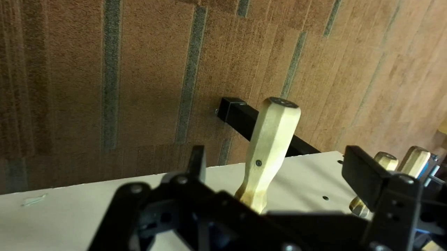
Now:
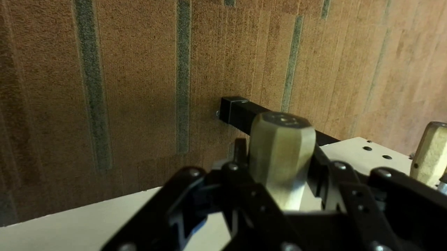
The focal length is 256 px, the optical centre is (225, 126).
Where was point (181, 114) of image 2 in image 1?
[183, 108]
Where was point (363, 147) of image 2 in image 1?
[337, 161]
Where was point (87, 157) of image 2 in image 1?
[95, 136]
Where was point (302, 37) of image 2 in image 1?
[303, 51]
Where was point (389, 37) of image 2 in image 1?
[385, 60]
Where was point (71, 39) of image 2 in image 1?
[97, 31]
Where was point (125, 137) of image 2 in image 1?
[131, 122]
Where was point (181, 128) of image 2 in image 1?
[181, 121]
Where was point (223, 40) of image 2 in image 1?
[231, 46]
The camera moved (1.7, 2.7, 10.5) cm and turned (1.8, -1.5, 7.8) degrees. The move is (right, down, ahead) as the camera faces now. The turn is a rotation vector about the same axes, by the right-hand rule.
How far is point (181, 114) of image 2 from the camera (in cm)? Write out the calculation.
Match in image 1: (183, 108)
Lens distortion: small
With the camera's turn undone = (183, 108) rotated by (-1.8, 1.5, -7.8) degrees = (188, 121)
Disparity in x = 188 − 181 = 7 px, too small to triangulate
Depth ≈ 101.9 cm
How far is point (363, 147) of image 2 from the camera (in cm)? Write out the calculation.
Match in image 1: (337, 161)
Lens distortion: small
With the camera's turn undone = (337, 161) rotated by (-1.8, 1.5, -7.8) degrees = (350, 153)
Disparity in x = 350 − 363 = -13 px
Pixels from centre = 350 − 225 = 125 px
Depth = (focal length × move right − pixels from centre × move ahead) / disparity = (256 × 1.7 − 125 × 10.5) / (-13) = (435.2 − 1312.5) / (-13) = -877.3 / (-13) = 67.5 cm
